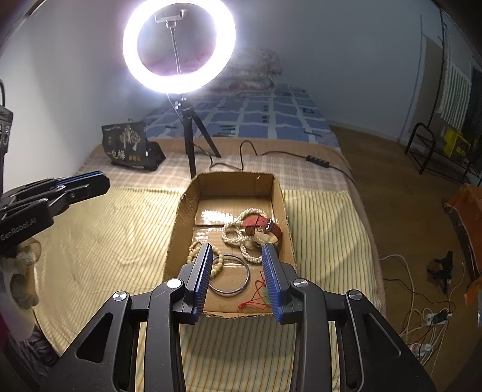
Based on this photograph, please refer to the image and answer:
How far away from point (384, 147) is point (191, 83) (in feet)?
5.715

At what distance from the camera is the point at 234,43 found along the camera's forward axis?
0.264m

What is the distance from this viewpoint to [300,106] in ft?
2.981

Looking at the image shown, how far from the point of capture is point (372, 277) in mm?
248

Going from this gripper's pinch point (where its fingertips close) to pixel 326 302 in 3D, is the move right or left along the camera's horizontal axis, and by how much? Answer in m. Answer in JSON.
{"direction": "right", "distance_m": 0.039}

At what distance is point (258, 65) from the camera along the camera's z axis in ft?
2.794

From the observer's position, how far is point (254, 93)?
1004mm

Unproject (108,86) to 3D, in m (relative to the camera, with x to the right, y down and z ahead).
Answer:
(-0.610, -0.536, 0.584)

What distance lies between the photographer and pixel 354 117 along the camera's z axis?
1367 millimetres

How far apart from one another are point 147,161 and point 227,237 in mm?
326

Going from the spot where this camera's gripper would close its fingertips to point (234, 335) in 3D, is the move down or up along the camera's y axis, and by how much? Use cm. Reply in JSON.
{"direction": "down", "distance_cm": 15.7}

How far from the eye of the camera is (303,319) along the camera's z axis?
0.057 meters

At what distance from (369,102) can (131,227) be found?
1931 mm

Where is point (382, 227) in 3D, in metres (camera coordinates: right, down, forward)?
(0.734, 0.138, 0.723)

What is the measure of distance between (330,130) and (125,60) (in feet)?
2.527

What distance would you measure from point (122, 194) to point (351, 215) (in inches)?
21.99

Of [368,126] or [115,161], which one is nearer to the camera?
[115,161]

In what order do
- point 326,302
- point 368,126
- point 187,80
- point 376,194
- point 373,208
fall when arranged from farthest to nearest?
point 368,126 > point 376,194 > point 373,208 > point 187,80 > point 326,302

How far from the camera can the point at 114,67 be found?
0.572 m

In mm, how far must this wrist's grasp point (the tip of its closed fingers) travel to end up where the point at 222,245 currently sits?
196

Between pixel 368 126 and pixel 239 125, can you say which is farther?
pixel 368 126

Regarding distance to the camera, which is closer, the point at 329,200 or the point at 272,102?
the point at 329,200

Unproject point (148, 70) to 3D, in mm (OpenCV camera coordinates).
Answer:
(-204, -295, 309)

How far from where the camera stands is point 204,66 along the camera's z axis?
0.309 metres

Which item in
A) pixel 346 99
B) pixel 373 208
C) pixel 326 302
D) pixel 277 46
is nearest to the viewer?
pixel 326 302

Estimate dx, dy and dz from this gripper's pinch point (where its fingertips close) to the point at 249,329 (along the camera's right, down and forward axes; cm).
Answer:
(1.7, 14.9, 9.0)

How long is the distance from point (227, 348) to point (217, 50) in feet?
1.684
